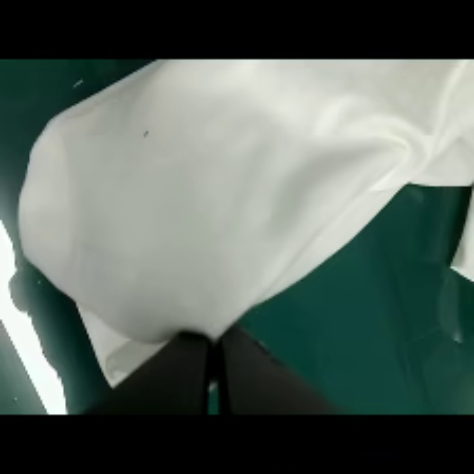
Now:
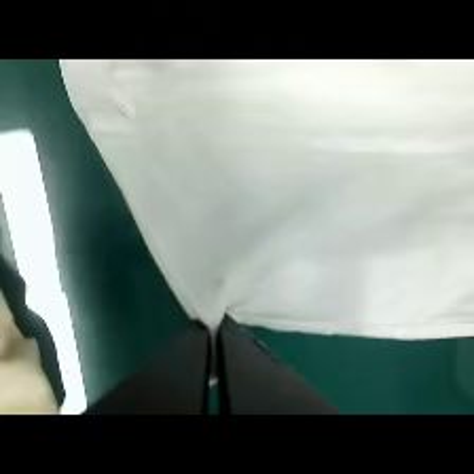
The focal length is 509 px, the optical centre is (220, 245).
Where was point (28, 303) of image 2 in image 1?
out of view
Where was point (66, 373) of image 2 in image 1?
out of view
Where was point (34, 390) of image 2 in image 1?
out of view
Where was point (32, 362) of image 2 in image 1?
out of view
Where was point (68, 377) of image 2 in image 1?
out of view
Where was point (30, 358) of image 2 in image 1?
out of view
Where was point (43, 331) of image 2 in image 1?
out of view
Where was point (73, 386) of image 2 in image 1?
out of view
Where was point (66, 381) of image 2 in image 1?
out of view
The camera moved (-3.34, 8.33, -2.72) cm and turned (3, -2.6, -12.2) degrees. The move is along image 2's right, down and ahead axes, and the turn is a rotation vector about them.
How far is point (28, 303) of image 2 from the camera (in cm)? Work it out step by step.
Match in image 1: out of view, so can't triangulate
Depth by eye ~ 33.2 cm
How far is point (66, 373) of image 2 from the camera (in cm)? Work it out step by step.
Match in image 1: out of view, so can't triangulate
Depth by eye ~ 34.3 cm
